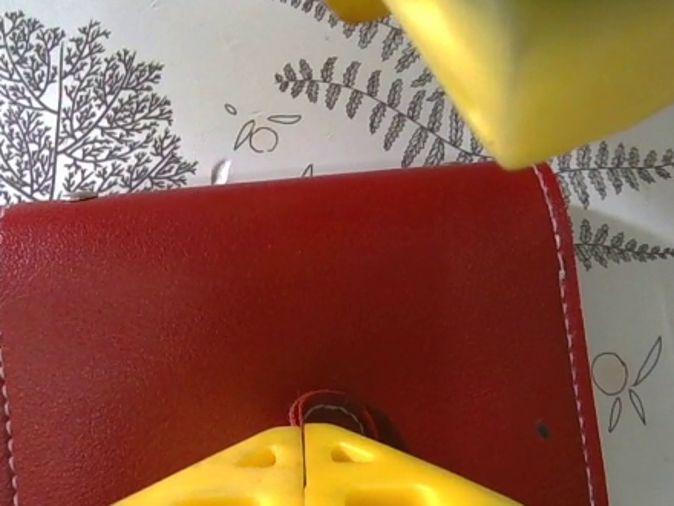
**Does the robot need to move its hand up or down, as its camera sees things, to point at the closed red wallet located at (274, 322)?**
up

